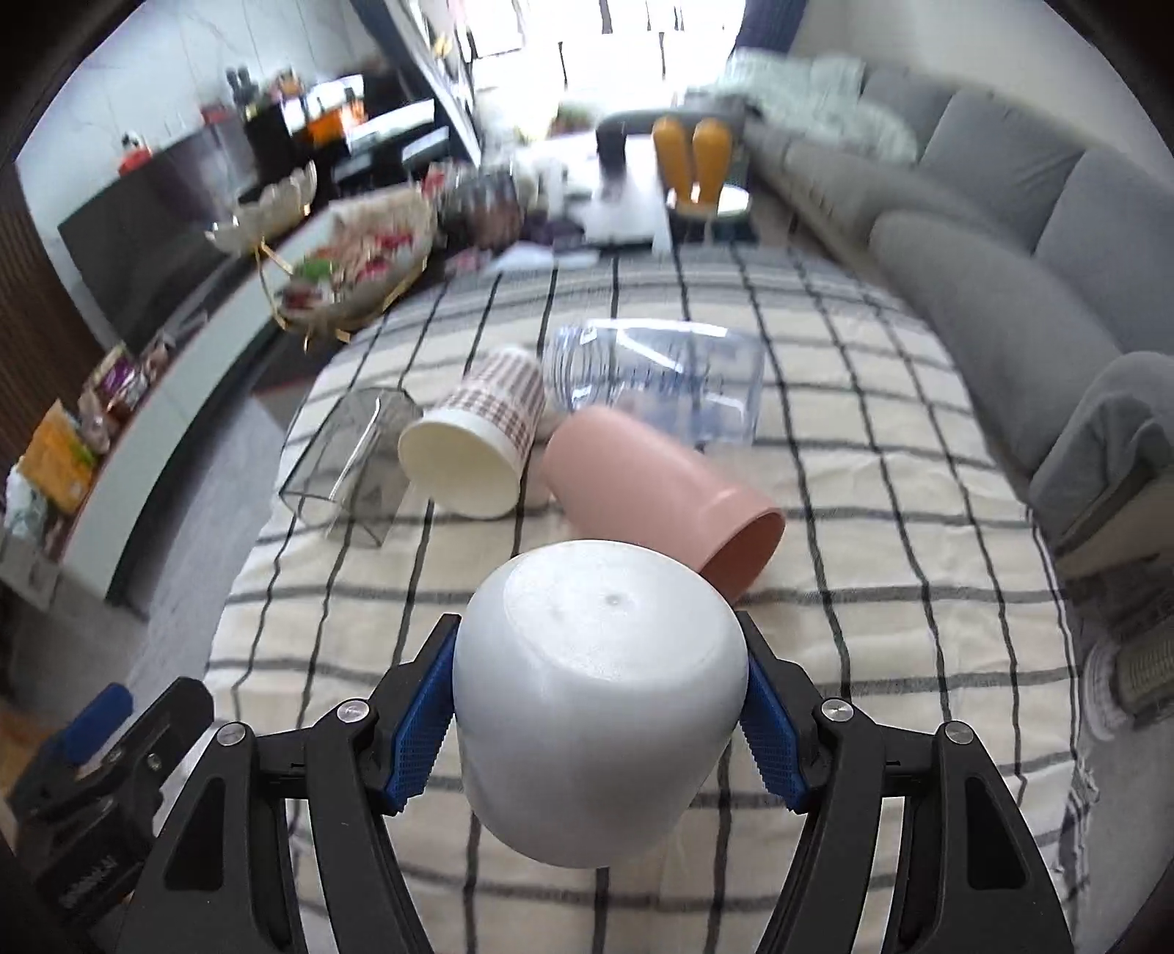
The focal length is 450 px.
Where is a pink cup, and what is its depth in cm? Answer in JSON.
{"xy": [654, 489], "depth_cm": 17.9}
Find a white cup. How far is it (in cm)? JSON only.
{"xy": [595, 690], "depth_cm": 7.1}
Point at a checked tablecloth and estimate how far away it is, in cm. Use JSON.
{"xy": [881, 588], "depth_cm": 20.0}
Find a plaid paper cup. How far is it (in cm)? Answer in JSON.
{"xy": [478, 448], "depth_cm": 21.7}
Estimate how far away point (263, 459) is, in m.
1.116
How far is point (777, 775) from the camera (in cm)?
6.8
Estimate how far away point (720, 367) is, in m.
0.227
